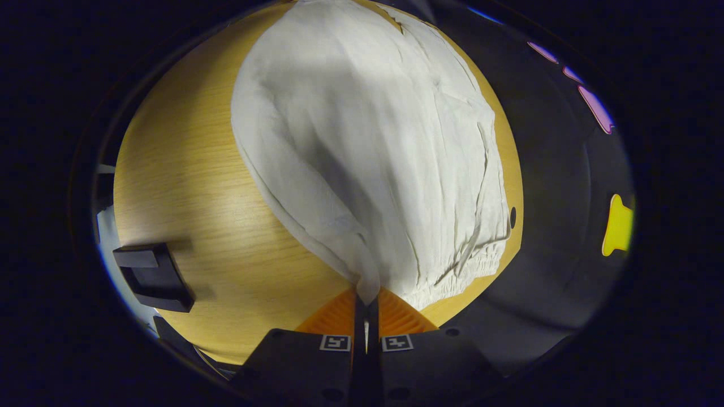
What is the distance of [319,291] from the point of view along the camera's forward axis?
0.13 meters

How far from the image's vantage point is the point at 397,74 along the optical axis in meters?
0.14

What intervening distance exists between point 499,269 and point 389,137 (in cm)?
40.2

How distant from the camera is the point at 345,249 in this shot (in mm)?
125

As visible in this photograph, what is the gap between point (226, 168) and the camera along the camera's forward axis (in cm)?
9.7

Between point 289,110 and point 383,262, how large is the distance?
0.510 feet

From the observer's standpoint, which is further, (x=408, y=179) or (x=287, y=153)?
(x=408, y=179)

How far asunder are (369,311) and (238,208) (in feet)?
0.38

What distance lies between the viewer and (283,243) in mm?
117

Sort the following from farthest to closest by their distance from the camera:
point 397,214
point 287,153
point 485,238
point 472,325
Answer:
point 472,325 > point 485,238 > point 397,214 > point 287,153

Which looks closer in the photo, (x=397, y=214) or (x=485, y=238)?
(x=397, y=214)

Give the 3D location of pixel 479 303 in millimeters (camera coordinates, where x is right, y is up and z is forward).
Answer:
(407, -378, 444)

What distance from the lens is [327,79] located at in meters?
0.12

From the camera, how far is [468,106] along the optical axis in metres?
0.21

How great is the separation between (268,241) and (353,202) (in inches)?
2.72

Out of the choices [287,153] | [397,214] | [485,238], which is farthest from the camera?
[485,238]

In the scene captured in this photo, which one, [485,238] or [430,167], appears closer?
[430,167]

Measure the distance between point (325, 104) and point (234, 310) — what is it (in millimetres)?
201

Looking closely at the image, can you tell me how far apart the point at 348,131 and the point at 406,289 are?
165 mm

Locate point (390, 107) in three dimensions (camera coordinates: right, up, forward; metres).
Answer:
(0.026, 0.107, 0.143)

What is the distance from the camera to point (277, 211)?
11.2 centimetres

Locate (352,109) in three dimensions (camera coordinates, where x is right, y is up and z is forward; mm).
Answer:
(-8, 92, 128)

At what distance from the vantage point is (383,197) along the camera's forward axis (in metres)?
0.14
